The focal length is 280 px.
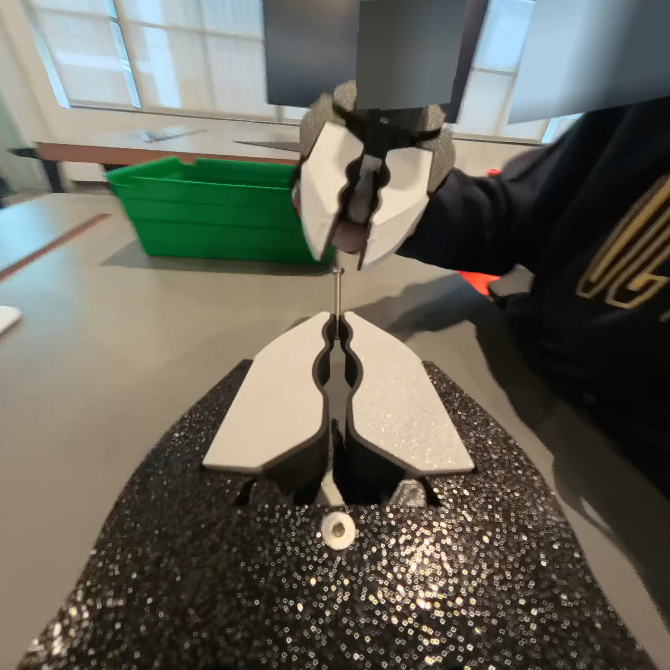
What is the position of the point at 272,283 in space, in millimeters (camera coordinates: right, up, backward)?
(-81, 66, -363)

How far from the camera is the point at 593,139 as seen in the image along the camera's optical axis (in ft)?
0.781

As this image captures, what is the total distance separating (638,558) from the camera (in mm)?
149

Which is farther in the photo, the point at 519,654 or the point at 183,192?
the point at 183,192

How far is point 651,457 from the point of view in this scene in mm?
172

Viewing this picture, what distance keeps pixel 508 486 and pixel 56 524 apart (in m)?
0.206

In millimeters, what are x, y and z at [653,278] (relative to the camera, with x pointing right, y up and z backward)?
(180, 32, -159)

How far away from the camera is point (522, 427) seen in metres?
0.212

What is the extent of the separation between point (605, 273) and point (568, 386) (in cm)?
9.3

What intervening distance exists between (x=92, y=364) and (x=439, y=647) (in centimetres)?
28.7

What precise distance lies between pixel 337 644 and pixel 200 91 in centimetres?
432.6

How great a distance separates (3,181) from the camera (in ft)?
9.375

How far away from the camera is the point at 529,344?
0.274 m

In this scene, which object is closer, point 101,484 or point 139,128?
point 101,484

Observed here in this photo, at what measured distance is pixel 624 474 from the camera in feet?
0.615

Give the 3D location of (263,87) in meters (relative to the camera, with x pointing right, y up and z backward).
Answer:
(-0.794, 2.752, -3.129)

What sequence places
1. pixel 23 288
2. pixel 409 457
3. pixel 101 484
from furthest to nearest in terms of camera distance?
1. pixel 23 288
2. pixel 101 484
3. pixel 409 457

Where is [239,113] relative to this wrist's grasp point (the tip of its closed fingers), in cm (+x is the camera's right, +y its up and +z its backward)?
(-109.6, 253.2, -308.2)

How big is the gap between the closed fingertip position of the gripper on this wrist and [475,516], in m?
0.103

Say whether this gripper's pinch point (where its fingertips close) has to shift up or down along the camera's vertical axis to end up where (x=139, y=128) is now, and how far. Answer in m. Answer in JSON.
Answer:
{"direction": "up", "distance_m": 2.273}

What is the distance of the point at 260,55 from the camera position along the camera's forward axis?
297.8cm

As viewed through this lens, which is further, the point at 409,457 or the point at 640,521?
the point at 640,521

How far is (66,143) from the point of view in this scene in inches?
23.07

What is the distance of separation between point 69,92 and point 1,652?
15.339 ft

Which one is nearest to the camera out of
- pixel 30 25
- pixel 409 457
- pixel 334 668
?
pixel 334 668

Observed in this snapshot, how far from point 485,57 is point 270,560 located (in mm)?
4850

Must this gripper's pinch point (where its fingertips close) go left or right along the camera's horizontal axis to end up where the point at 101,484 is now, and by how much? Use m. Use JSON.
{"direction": "left", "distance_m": 0.132}
